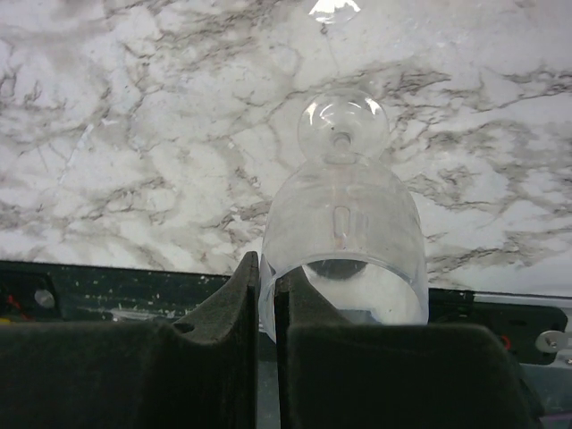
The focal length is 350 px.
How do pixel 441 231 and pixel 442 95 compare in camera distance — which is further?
pixel 441 231

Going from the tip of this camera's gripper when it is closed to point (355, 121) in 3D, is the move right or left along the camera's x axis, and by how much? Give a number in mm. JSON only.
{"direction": "right", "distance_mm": 61}

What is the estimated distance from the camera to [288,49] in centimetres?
29.5

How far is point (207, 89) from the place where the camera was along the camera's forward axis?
0.321 m

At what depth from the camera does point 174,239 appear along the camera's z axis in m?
0.397

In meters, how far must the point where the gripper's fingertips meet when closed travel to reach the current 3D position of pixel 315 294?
0.054

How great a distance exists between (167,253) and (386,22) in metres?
0.320

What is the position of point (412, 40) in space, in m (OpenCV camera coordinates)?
(0.099, -0.139, 0.277)

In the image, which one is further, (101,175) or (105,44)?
(101,175)

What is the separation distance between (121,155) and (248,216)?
148 millimetres

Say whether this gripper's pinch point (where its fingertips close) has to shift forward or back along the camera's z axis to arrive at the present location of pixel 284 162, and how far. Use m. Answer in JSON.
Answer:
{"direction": "forward", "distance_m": 0.188}

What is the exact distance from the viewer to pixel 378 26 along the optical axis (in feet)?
0.909

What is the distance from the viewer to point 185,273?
41.5 cm

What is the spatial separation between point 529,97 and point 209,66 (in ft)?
0.882

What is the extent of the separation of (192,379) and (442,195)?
32.6 cm

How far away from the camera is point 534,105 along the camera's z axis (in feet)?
0.921

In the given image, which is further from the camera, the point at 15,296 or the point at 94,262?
the point at 15,296

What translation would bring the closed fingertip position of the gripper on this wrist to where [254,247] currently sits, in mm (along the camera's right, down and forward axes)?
(-29, 15, 233)

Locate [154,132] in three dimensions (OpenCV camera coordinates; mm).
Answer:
(-132, -83, 348)

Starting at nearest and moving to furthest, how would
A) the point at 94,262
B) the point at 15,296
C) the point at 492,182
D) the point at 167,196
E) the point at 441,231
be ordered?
the point at 492,182 → the point at 441,231 → the point at 167,196 → the point at 94,262 → the point at 15,296

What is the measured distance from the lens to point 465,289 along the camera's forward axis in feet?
1.179

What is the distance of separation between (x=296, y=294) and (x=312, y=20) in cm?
26.0

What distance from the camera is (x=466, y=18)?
0.869ft

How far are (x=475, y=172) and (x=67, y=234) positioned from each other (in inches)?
17.77

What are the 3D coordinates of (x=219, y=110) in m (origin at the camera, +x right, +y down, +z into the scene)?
(-0.064, -0.098, 0.327)

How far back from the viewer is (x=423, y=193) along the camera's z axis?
0.326 metres

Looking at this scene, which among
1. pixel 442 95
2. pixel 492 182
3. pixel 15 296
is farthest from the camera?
pixel 15 296
